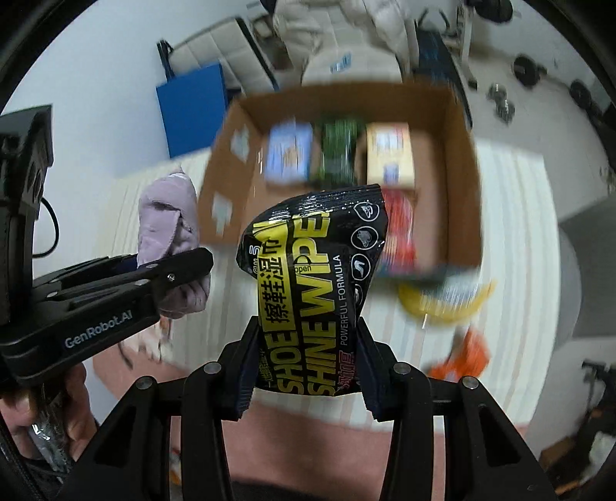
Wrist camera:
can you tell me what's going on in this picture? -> a black gripper holds a black and yellow pack of shoe wipes over a table with an open cardboard box of packaged items, while a second gripper on the left holds a light purple cloth.
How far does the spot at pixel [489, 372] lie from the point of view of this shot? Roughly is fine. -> 25 cm
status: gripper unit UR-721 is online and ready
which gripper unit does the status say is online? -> the status says unit UR-721 is online.
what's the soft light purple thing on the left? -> a folded cloth or towel
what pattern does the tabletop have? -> pale stripes
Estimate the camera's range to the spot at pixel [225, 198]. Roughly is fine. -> 35 cm
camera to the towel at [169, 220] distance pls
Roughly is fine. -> 13 cm
